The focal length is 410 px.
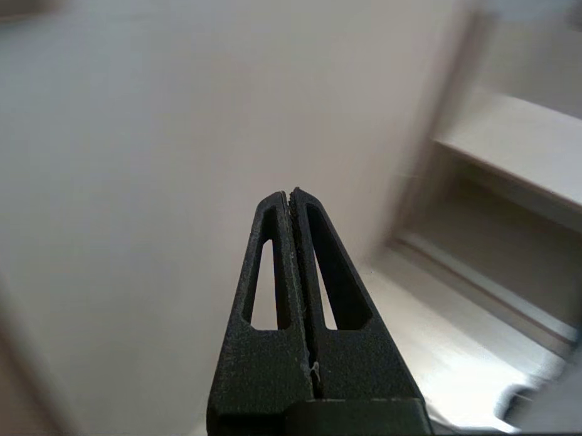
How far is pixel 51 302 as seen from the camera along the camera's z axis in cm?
41.7

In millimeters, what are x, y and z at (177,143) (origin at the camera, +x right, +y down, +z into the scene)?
(-126, -82, 435)

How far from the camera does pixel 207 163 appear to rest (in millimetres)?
484

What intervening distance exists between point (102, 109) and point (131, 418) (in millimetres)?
528

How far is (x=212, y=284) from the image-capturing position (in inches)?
24.04

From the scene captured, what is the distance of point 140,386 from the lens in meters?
0.60

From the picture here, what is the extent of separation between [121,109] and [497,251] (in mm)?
1146

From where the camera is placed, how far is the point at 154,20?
344mm

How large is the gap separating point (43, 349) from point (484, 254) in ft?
3.67

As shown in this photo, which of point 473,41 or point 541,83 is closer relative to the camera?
point 473,41

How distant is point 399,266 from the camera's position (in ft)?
3.91

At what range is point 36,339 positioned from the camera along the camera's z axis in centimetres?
43.2

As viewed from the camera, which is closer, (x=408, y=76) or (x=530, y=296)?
(x=408, y=76)

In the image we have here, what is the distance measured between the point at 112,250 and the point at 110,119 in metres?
0.15

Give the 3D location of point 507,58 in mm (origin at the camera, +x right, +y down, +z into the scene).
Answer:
(507, -379, 1023)

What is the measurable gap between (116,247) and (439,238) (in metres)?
0.99

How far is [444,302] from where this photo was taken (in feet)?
3.69

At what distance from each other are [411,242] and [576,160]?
0.43 meters

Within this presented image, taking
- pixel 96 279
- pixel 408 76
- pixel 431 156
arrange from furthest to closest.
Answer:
pixel 431 156 > pixel 408 76 > pixel 96 279

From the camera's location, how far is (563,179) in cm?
96.2

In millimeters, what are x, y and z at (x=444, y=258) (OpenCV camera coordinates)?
(416, 112, 1167)

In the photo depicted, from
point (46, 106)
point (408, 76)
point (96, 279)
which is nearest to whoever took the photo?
point (46, 106)

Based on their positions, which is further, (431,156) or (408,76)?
(431,156)
